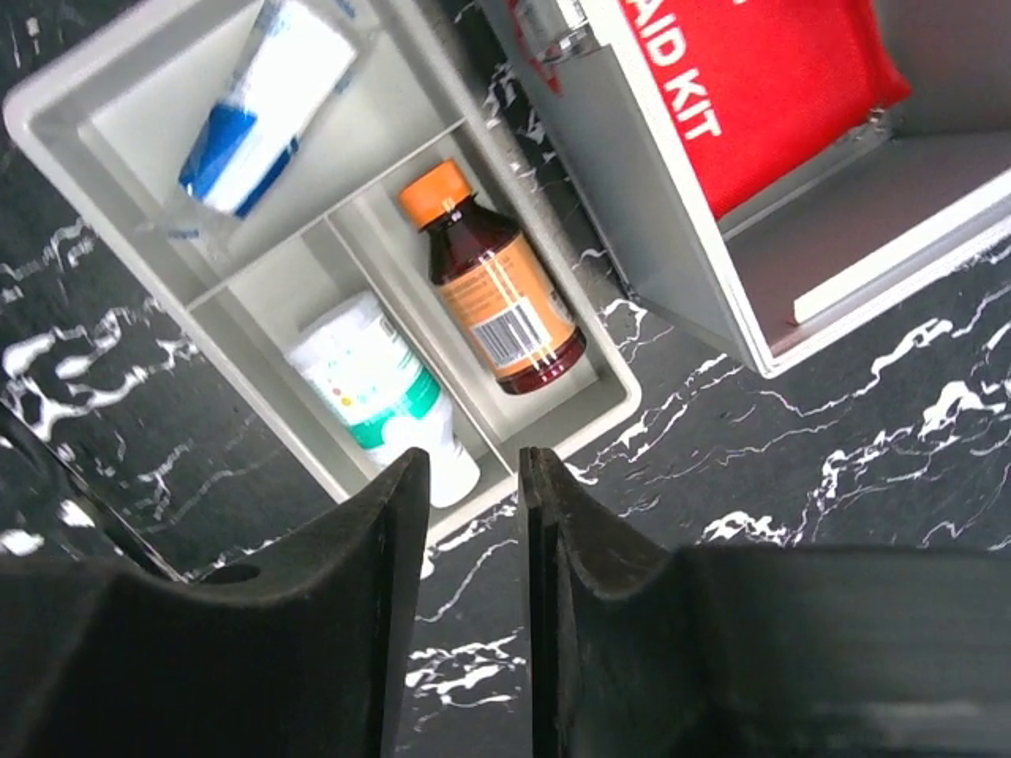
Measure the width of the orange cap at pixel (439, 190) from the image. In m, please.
I'd estimate 0.017 m.

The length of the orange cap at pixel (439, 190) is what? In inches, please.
1.0 in end to end.

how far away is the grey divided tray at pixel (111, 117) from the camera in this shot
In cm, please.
Roughly 24.4 cm from the viewpoint.

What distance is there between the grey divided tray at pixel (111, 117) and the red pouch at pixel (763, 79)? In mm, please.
Looks like 258 mm.

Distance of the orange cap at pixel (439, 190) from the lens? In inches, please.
Approximately 9.6 in.

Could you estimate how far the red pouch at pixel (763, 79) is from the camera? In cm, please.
Its depth is about 24.2 cm.

